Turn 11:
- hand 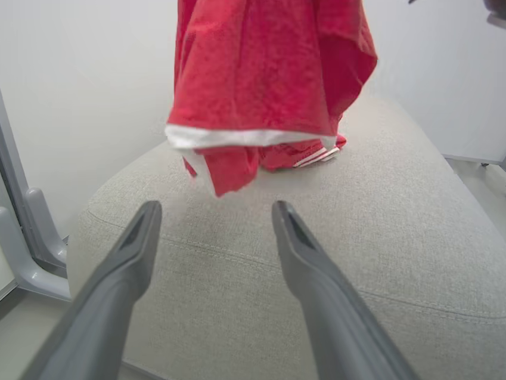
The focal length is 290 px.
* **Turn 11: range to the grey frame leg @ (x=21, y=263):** 55.7 cm
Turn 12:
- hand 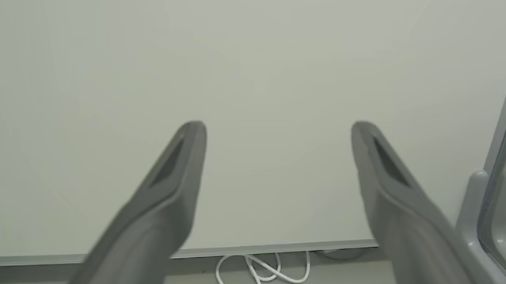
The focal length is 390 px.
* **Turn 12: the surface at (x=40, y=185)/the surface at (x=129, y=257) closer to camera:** the surface at (x=129, y=257)
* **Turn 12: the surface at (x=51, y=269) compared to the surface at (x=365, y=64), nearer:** the surface at (x=365, y=64)
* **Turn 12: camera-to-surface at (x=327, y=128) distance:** 69.4 cm
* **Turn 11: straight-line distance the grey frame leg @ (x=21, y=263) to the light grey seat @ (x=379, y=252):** 66.3 cm
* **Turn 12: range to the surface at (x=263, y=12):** 59.4 cm
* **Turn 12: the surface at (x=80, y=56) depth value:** 59.9 cm
